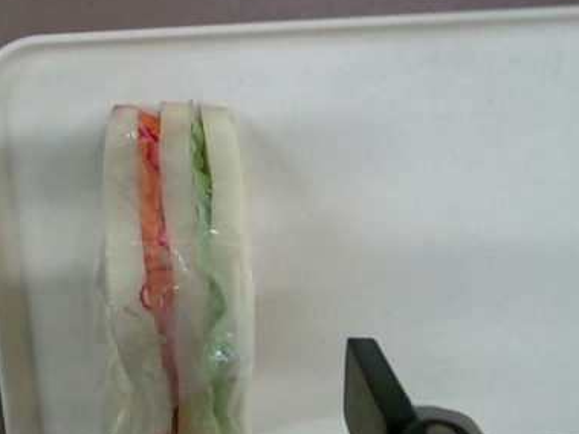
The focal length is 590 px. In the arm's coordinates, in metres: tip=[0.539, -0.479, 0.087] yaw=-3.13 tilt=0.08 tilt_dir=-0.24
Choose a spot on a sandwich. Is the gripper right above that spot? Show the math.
Sandwich: at (179, 301)
Going straight down, the gripper lands at: (190, 299)
Offset right in the picture ~ -0.004 m
Offset up in the picture ~ -0.001 m
Picture right, in the arm's axes = (cos(yaw), sin(yaw)) = (cos(-3.13), sin(-3.13)) = (-1.000, -0.012)
Picture up, in the arm's axes = (-sin(yaw), cos(yaw)) = (0.012, -1.000)
Move = offset right * picture right + offset up * picture up = -0.004 * (-1.000, -0.012) + (-0.001) * (0.012, -1.000) = (0.004, 0.001) m
New position = tip + move = (0.539, -0.479) + (0.004, 0.001) = (0.543, -0.478) m
Distance to move = sqrt(0.004**2 + 0.001**2) = 0.004 m
Lined up (within 0.02 m)? 0.004 < 0.02, so yes
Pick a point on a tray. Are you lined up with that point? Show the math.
Tray: at (491, 211)
Going straight down, the gripper lands at: (190, 299)
Offset right in the picture ~ 0.115 m
Offset up in the picture ~ 0.018 m
Picture right, in the arm's axes = (cos(yaw), sin(yaw)) = (cos(-3.13), sin(-3.13)) = (-1.000, -0.012)
Picture up, in the arm's axes = (-sin(yaw), cos(yaw)) = (0.012, -1.000)
Move = offset right * picture right + offset up * picture up = 0.115 * (-1.000, -0.012) + 0.018 * (0.012, -1.000) = (-0.115, -0.019) m
New position = tip + move = (0.539, -0.479) + (-0.115, -0.019) = (0.424, -0.498) m
Distance to move = sqrt((-0.115)**2 + (-0.019)**2) = 0.117 m
Lined up (within 0.02 m)? 0.117 >= 0.02, so no
